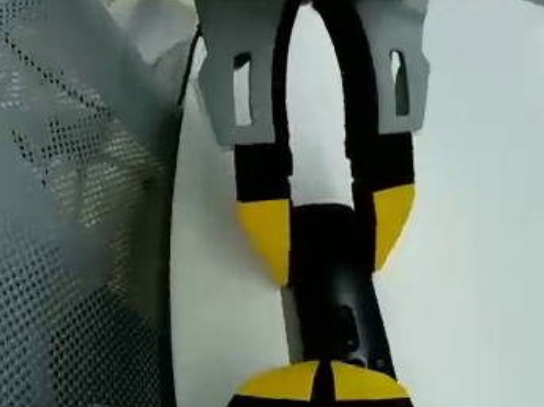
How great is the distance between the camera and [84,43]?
0.170 m

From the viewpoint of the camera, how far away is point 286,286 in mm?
161

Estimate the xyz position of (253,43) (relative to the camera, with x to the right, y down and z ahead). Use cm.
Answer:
(-0.9, -5.9, 11.4)

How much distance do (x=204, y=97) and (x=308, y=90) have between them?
0.155m

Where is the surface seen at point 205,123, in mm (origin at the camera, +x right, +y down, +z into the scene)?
(-49, -57, 233)

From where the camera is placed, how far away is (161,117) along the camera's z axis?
234 millimetres

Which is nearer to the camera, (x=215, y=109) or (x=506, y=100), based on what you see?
(x=215, y=109)

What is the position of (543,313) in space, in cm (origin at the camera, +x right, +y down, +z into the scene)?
(15.7, 6.7, 14.1)

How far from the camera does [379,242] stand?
15.6 cm

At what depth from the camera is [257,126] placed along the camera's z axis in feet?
0.425

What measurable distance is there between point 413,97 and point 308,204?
0.087 metres

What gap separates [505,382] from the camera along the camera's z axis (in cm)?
12.2

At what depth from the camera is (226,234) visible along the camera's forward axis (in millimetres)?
180

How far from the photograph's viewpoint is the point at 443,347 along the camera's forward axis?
0.138 metres

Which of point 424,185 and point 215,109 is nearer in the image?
point 215,109

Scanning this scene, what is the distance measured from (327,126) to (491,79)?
215 millimetres

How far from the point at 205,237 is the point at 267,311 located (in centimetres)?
5.3

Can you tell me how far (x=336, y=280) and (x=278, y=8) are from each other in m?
0.123

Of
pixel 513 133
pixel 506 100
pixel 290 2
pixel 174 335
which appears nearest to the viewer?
pixel 290 2

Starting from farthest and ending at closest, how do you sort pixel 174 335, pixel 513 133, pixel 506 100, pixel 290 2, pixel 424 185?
pixel 506 100
pixel 513 133
pixel 424 185
pixel 174 335
pixel 290 2

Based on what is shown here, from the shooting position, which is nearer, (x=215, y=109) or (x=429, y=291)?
(x=215, y=109)

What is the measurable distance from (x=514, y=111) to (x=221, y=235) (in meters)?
0.290

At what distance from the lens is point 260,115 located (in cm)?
12.8
